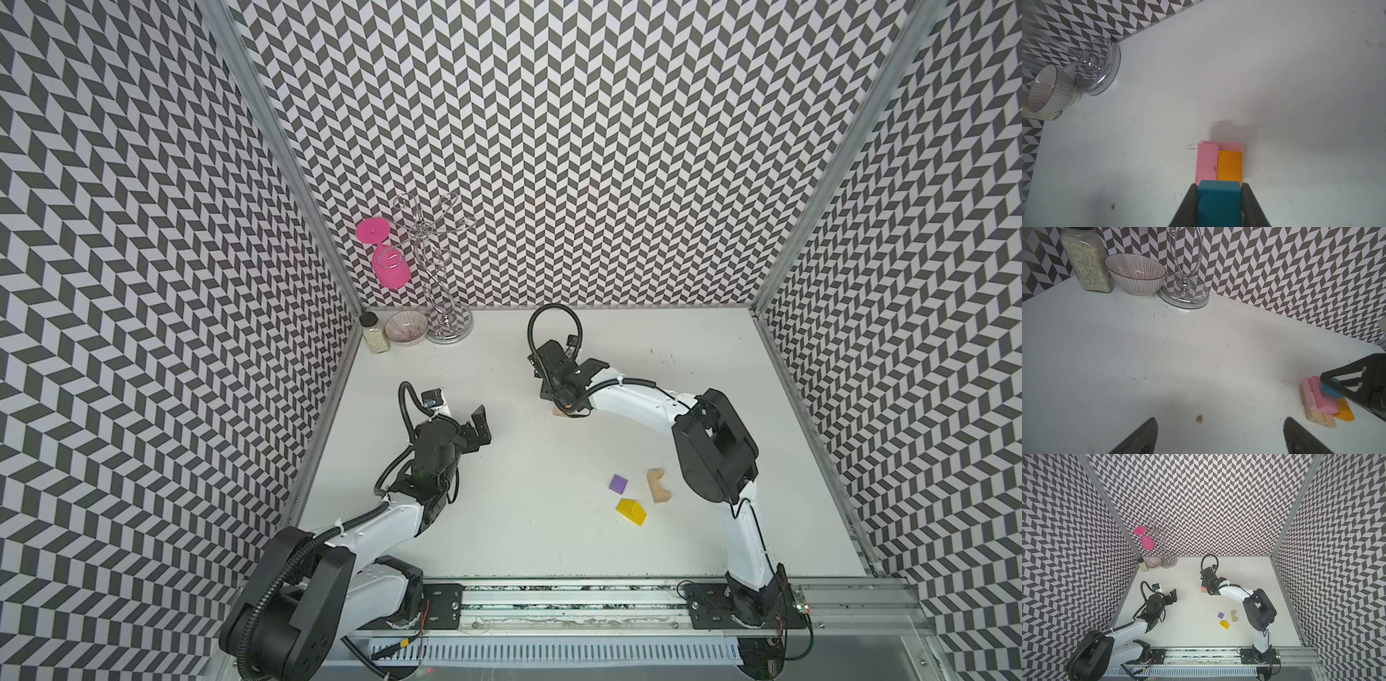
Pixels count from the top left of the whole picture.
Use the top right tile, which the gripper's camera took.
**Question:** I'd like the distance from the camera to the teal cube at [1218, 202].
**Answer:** I'd say 8.3 cm.

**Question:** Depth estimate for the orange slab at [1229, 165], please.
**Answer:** Roughly 14.6 cm.

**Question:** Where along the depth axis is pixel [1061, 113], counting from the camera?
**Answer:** About 35.7 cm from the camera.

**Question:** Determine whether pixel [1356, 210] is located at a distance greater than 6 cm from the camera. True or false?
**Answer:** True.

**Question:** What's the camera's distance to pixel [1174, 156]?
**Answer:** Maybe 21.5 cm.

